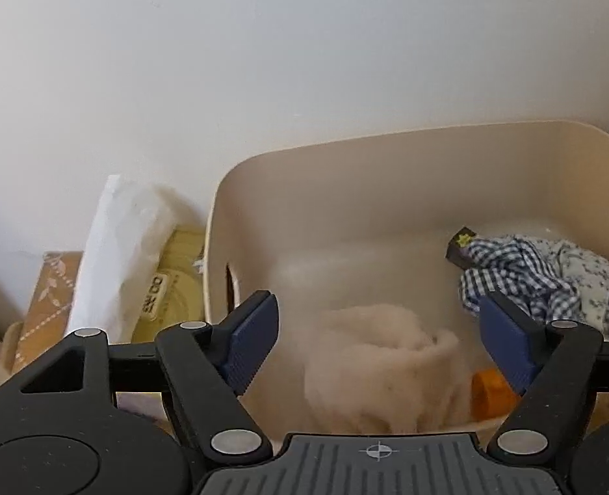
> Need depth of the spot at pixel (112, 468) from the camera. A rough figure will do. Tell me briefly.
Depth: 0.06 m.
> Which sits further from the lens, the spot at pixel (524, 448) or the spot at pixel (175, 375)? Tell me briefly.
The spot at pixel (175, 375), by depth.
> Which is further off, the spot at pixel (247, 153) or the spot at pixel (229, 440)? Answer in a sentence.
It would be the spot at pixel (247, 153).
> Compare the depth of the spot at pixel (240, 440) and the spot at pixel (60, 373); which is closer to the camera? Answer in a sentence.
It's the spot at pixel (240, 440).
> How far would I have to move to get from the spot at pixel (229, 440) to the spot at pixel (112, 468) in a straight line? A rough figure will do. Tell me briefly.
Looks like 0.02 m.
